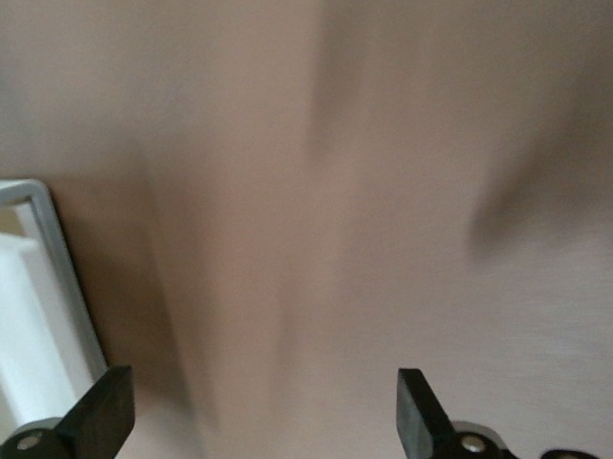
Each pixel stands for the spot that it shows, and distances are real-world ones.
Query: I'm wondering how far the spot at pixel (x=206, y=300) is from the spot at pixel (x=245, y=303).
Result: 4.0 centimeters
Query: How far back from the lens is the spot at pixel (x=245, y=303)?
Result: 28.7 centimeters
Query: How far does the camera sit from the spot at pixel (x=582, y=77)?
Result: 14.4 centimeters
Query: What is the true 3D distance from the spot at pixel (x=360, y=180) to the spot at pixel (x=144, y=391)?
Result: 33.8 centimeters
Query: Give me the depth of the spot at pixel (x=206, y=300).
Result: 31.2 centimeters
Query: distance camera the spot at pixel (x=545, y=102)
Result: 15.3 centimeters
Query: At what distance from the camera does the spot at pixel (x=360, y=180) appear?
Result: 20.6 centimeters
Query: How far away from the viewer does the spot at pixel (x=144, y=391) sit?
Result: 42.8 centimeters
